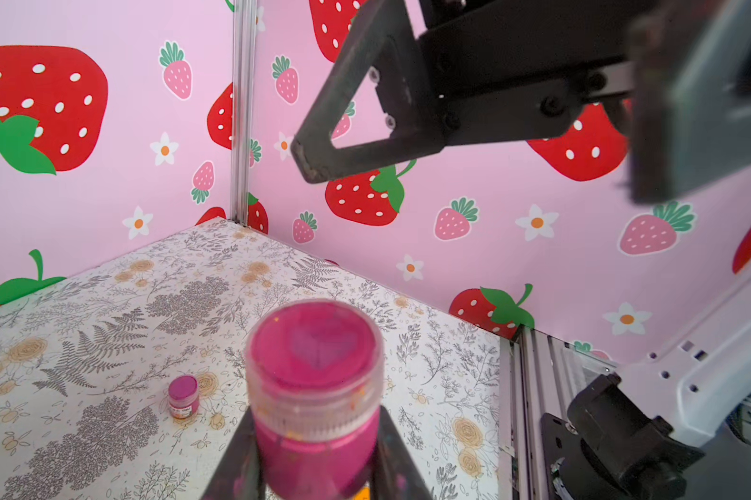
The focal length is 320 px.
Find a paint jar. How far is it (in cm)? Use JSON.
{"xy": [304, 460], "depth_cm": 6.6}
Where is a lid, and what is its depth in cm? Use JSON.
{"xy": [291, 389], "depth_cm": 6.3}
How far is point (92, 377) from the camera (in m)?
0.40
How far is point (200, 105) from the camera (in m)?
0.67
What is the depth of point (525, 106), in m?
0.12
